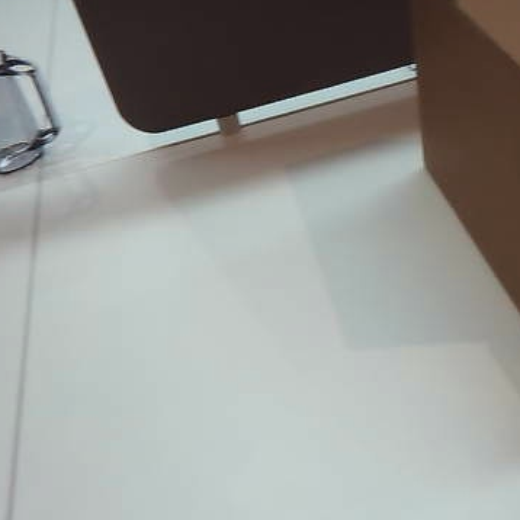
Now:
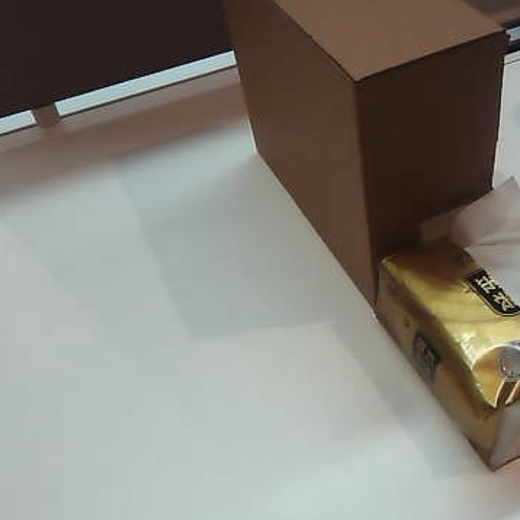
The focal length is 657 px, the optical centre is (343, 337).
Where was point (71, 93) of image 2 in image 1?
[253, 104]
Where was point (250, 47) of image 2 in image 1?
[435, 61]
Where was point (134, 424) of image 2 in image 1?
[290, 422]
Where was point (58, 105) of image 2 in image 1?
[240, 115]
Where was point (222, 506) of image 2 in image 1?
[370, 512]
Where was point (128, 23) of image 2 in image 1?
[313, 39]
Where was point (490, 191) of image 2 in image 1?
out of view
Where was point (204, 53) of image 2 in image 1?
[379, 68]
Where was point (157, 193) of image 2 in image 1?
[325, 202]
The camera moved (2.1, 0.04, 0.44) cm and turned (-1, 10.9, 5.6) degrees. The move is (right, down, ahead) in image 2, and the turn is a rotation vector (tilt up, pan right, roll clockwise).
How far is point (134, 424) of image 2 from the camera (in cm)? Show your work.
In image 1: (290, 422)
Lens distortion: small
Without the rotation = (290, 422) rotated by (1, -10.9, -5.6) degrees = (170, 424)
Disparity in x = 170 - 134 = 36 px
Pixels from centre = 170 - 343 = -173 px
Depth = (focal length * move right - pixels from centre * move ahead) / disparity = (657 * 2.1 - (-173) * 0.44) / 36 = (1379.7 - (-76.12)) / 36 = 1455.82 / 36 = 40.4 cm
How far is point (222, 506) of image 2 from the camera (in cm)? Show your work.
In image 1: (370, 512)
Lens distortion: small
Without the rotation = (370, 512) rotated by (1, -10.9, -5.6) degrees = (261, 504)
Disparity in x = 261 - 222 = 39 px
Pixels from centre = 261 - 343 = -82 px
Depth = (focal length * move right - pixels from centre * move ahead) / disparity = (657 * 2.1 - (-82) * 0.44) / 39 = (1379.7 - (-36.08)) / 39 = 1415.78 / 39 = 36.3 cm
